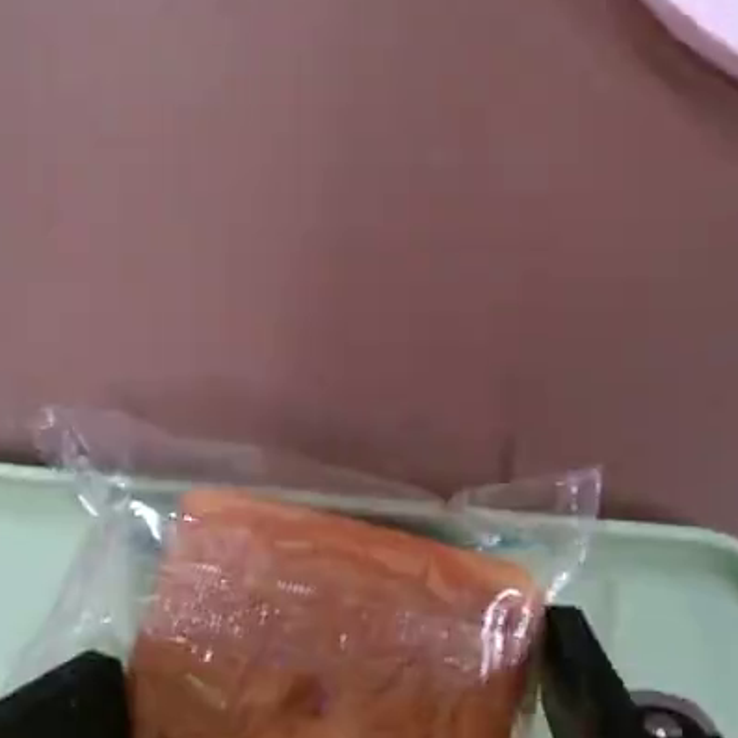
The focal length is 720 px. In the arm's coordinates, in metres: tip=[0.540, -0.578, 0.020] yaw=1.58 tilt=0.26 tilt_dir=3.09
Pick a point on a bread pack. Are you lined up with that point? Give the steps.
Bread pack: pixel (335, 672)
Going straight down, the gripper lands at: (334, 615)
Gap right in the image ≈ 0.002 m
Gap up in the image ≈ -0.004 m
Image right, in the arm's axes = (cos(yaw), sin(yaw)) = (cos(1.58), sin(1.58)) = (-0.009, 1.000)
Image up, in the arm's axes = (-sin(yaw), cos(yaw)) = (-1.000, -0.009)
Move = gap right × image right + gap up × image up = 0.002 × (-0.009, 1.000) + (-0.004) × (-1.000, -0.009) = (0.004, 0.002) m
Target = tip + move = (0.540, -0.578) + (0.004, 0.002) = (0.544, -0.576) m
Length of the move = √(0.004² + 0.002²) = 0.004 m
Lined up (within 0.02 m)? 0.004 < 0.02, so yes
